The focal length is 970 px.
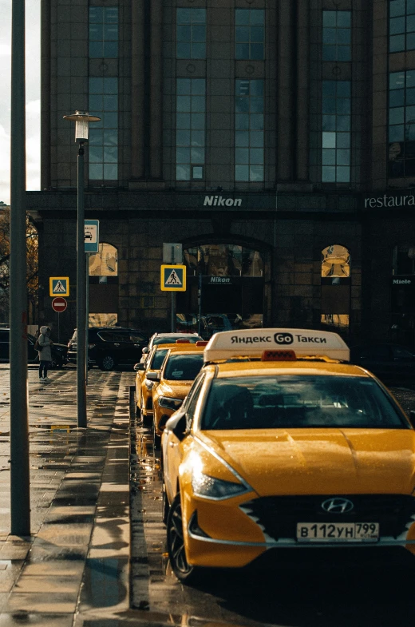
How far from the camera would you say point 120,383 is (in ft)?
99.6

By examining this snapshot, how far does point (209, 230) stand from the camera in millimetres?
47875

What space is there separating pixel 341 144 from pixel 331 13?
6.53 metres

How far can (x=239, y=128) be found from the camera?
158 feet

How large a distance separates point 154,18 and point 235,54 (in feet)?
14.2

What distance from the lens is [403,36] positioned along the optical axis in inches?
1845

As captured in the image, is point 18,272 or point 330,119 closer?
point 18,272

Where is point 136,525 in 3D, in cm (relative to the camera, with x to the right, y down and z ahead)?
(-61, 182, 837)

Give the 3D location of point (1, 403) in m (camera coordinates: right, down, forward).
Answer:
(-4.40, 1.93, 20.89)

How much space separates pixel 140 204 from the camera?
47250 mm

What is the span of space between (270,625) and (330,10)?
153 ft

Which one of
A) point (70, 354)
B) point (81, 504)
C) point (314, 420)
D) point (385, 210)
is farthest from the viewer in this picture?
point (385, 210)

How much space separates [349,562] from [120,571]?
1.67 metres

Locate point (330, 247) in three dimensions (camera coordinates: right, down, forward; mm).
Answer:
(6106, -3280, 48281)

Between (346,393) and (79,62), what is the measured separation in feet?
142

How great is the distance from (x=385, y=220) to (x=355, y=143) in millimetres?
4212

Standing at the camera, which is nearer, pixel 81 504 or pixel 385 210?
pixel 81 504

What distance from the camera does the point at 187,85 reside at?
48.4 meters

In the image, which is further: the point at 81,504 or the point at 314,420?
the point at 81,504

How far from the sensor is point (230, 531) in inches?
228

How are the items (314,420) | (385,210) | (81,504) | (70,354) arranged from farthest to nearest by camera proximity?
1. (385,210)
2. (70,354)
3. (81,504)
4. (314,420)

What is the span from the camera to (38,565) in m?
6.62

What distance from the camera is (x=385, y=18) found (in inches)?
1855
